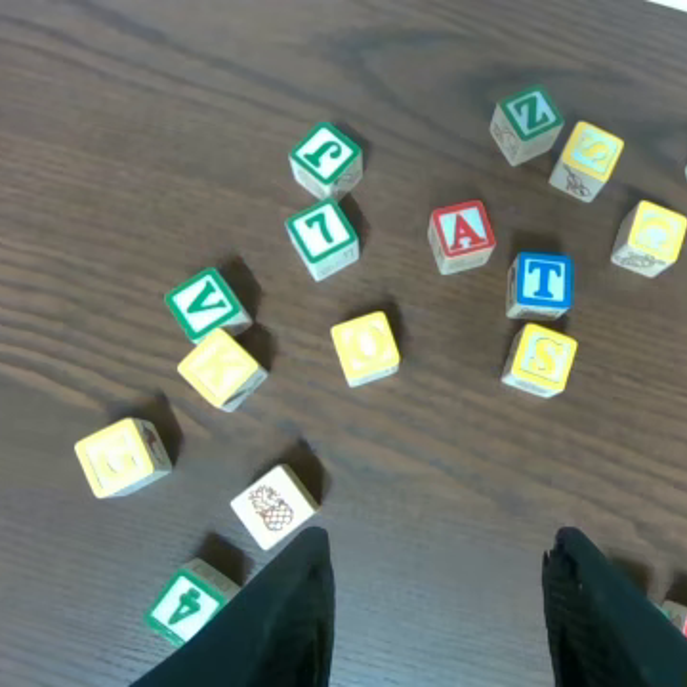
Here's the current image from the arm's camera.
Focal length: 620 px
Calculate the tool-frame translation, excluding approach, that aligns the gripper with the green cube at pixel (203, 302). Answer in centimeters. left: 11.9 centimeters, then down: 5.0 centimeters
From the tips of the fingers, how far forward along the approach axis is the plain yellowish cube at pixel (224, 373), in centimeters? 20.4 centimeters
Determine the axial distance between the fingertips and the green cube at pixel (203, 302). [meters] 0.226 meters
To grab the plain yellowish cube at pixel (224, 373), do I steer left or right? left
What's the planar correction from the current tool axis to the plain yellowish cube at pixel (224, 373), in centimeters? left: 10.6 centimeters, then down: 7.9 centimeters
